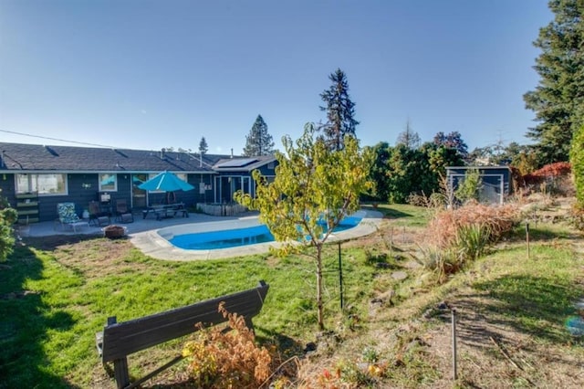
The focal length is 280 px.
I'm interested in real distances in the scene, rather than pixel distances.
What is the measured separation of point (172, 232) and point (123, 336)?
9.79m

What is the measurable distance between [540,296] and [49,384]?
6.26 metres

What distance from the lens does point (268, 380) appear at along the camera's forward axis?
2.70m

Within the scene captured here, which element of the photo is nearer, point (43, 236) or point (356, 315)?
point (356, 315)

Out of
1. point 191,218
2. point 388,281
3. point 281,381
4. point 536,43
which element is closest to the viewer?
point 281,381

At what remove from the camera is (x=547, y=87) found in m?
22.8

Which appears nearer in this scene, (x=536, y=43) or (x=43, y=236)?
(x=43, y=236)

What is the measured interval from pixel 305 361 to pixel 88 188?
640 inches

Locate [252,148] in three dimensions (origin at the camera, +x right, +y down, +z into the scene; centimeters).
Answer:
(-804, -933, 5638)

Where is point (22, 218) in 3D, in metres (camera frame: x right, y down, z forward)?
(-12.56, 1.13, 12.97)

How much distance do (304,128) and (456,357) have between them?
10.7 ft

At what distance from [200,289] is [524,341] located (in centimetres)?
506

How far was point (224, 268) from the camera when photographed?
22.5 feet

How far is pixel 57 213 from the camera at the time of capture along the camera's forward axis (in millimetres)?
13852

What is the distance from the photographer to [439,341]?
2.95 metres

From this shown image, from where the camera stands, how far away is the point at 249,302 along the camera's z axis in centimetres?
372

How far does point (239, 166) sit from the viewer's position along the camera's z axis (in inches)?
752

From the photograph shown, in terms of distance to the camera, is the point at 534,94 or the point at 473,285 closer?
the point at 473,285

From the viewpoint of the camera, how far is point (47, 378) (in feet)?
10.4

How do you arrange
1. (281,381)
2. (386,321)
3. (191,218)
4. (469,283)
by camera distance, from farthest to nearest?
(191,218)
(469,283)
(386,321)
(281,381)

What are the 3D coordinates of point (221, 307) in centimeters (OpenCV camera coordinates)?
(-83, 132, 326)

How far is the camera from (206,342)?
10.1 feet

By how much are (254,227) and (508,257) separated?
33.2 feet
